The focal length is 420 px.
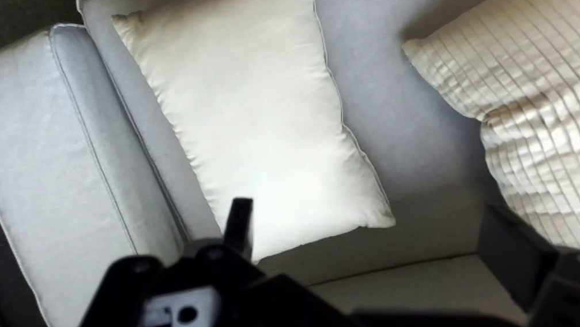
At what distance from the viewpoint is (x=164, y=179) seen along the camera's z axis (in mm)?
726

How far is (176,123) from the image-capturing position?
22.26 inches

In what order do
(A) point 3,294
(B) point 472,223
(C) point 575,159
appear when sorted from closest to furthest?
(C) point 575,159 → (B) point 472,223 → (A) point 3,294

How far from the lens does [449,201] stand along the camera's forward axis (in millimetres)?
679

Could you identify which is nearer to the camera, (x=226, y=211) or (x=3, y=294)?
(x=226, y=211)

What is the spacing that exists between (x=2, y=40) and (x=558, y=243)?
4.454 ft

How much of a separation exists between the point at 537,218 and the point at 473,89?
0.19 m

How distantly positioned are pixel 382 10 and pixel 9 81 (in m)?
0.57

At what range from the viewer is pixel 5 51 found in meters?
0.65

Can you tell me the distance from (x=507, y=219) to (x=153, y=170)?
0.65 meters

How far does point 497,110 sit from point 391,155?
0.18 meters

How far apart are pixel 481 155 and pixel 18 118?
2.327 ft

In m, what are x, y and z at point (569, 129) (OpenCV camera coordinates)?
(0.319, -0.039, 0.492)

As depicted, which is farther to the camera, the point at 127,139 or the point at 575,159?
the point at 127,139

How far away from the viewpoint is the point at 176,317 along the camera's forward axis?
0.11m

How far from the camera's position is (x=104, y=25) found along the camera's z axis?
65.9 cm

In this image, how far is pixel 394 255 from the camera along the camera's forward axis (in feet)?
2.34

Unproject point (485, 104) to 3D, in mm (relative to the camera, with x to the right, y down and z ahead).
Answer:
(246, -73, 543)

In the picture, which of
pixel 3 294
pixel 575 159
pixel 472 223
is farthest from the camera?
pixel 3 294

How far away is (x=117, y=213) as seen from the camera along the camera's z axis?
0.63 m

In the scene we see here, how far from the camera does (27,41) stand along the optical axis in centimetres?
63.6

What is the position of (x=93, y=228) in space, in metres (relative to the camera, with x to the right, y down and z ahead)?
(-0.299, 0.099, 0.634)
